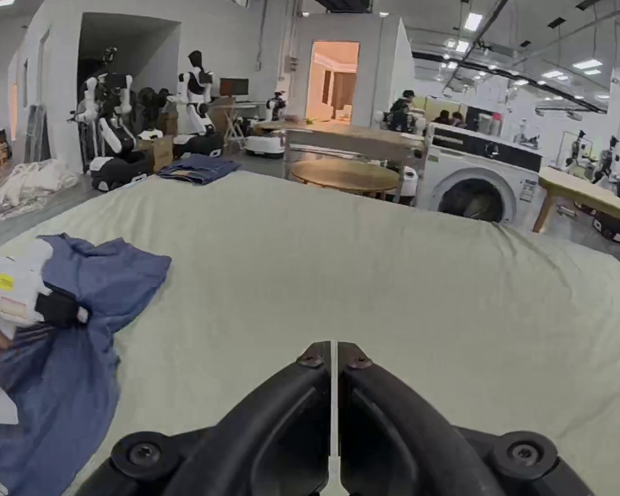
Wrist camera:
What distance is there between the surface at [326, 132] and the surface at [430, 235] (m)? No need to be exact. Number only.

0.9

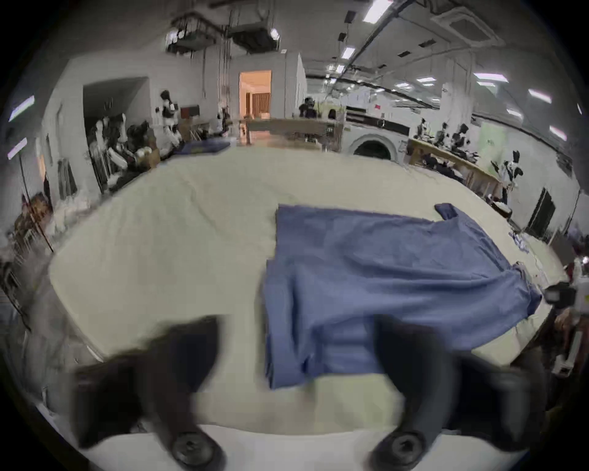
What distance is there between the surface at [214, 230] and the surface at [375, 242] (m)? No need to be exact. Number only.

0.3

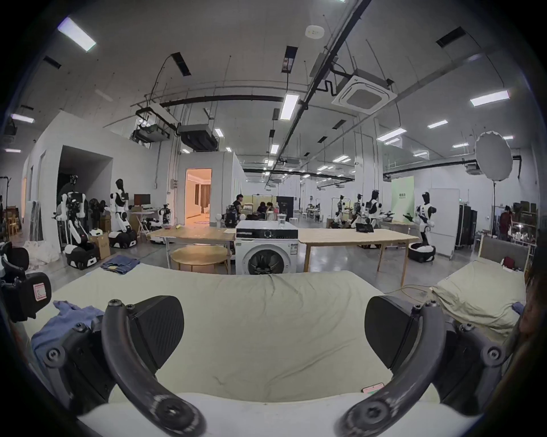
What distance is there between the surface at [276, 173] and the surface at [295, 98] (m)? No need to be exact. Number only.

5.0

